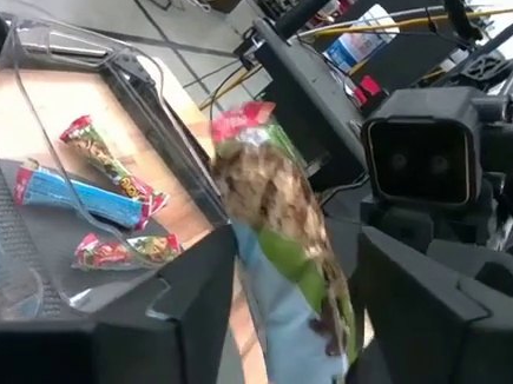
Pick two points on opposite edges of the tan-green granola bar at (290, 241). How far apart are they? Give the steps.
True span ≈ 2.5 cm
Edges: (238, 257), (325, 232)
Apparent span = sqrt((325 - 238)^2 + (257 - 232)^2) = 91 px
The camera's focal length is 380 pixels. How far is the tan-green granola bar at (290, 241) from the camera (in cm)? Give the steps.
Distance = focal length * true span / apparent span = 380 * 2.5 / 91 = 10.4 cm
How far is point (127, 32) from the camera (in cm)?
270.7
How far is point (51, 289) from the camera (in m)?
0.304
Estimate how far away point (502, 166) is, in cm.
16.8
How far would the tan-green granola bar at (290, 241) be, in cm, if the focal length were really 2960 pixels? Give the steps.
Distance = focal length * true span / apparent span = 2960 * 2.5 / 91 = 81.3 cm
